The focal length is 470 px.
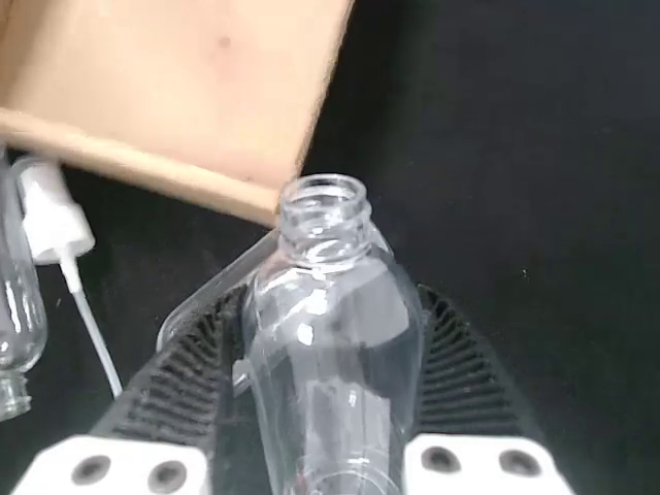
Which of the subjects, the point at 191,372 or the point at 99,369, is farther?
the point at 99,369

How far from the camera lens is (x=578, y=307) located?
20.3 cm

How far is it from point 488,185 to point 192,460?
173 mm

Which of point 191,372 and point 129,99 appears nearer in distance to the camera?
point 191,372

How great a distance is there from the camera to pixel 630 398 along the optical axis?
199 mm

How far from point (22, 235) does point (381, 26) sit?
0.575 ft

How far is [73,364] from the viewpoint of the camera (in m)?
0.195

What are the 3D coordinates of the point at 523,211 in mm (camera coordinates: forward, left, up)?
(208, -88, 13)

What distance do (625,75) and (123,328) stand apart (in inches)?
9.85

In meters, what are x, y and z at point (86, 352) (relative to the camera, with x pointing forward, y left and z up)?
(0.196, 0.099, -0.046)

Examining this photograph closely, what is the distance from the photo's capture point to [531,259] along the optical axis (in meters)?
0.205

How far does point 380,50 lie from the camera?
0.214 m

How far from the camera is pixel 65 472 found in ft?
0.244

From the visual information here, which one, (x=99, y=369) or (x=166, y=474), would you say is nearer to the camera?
(x=166, y=474)

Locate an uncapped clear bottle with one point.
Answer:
[332, 361]

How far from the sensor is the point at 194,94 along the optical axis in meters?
0.209

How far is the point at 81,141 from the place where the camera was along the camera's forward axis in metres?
0.173

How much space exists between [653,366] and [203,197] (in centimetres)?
20.3
